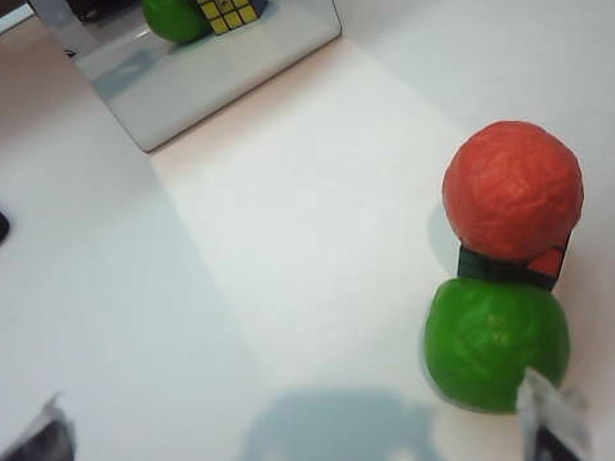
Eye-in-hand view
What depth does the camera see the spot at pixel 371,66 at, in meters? Looks like 0.481 meters.
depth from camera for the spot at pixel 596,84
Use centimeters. 43.5 centimeters or so.
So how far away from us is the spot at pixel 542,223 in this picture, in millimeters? I'd estimate 278 millimeters.
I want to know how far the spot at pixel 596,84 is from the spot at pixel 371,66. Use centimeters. They're about 17.7 centimeters apart.
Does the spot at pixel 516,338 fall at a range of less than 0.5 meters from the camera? yes
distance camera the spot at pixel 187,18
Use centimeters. 43.5 centimeters, roughly.
